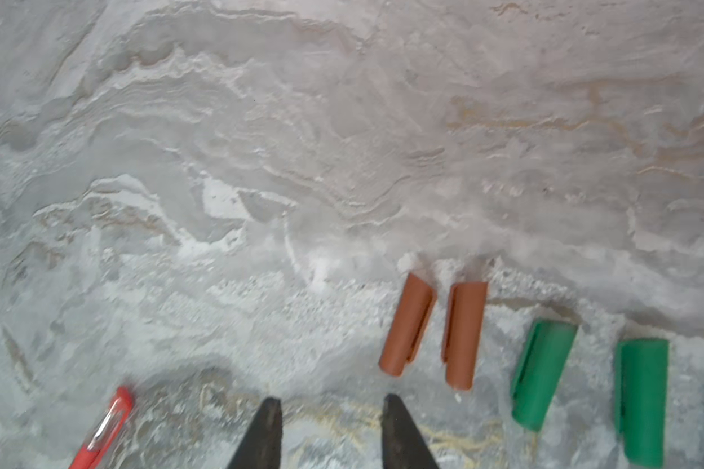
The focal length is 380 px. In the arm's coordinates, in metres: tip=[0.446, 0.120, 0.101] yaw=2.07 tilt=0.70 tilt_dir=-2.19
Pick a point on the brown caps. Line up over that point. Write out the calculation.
Brown caps: at (464, 335)
Going straight down, the gripper lands at: (398, 352)
Error right in the image ≈ 0.028 m
Error up in the image ≈ 0.008 m
Image right, in the arm's axes = (cos(yaw), sin(yaw)) = (cos(2.07), sin(2.07)) = (-0.479, 0.878)
Image up, in the arm's axes = (-sin(yaw), cos(yaw)) = (-0.878, -0.479)
Move = error right × image right + error up × image up = 0.028 × (-0.479, 0.878) + 0.008 × (-0.878, -0.479) = (-0.020, 0.021) m
New position = tip + move = (0.446, 0.120) + (-0.020, 0.021) = (0.426, 0.141) m
Distance to move = √((-0.020)² + 0.021²) = 0.029 m
Already lined up (within 0.02 m)? 0.029 ≥ 0.02, so no
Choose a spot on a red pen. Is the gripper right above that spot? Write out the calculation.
Red pen: at (83, 455)
Going straight down, the gripper lands at: (398, 352)
Error right in the image ≈ -0.185 m
Error up in the image ≈ -0.068 m
Image right, in the arm's axes = (cos(yaw), sin(yaw)) = (cos(2.07), sin(2.07)) = (-0.479, 0.878)
Image up, in the arm's axes = (-sin(yaw), cos(yaw)) = (-0.878, -0.479)
Move = error right × image right + error up × image up = -0.185 × (-0.479, 0.878) + (-0.068) × (-0.878, -0.479) = (0.148, -0.130) m
New position = tip + move = (0.446, 0.120) + (0.148, -0.130) = (0.594, -0.010) m
Distance to move = √(0.148² + (-0.130)²) = 0.197 m
Lined up (within 0.02 m)? 0.197 ≥ 0.02, so no
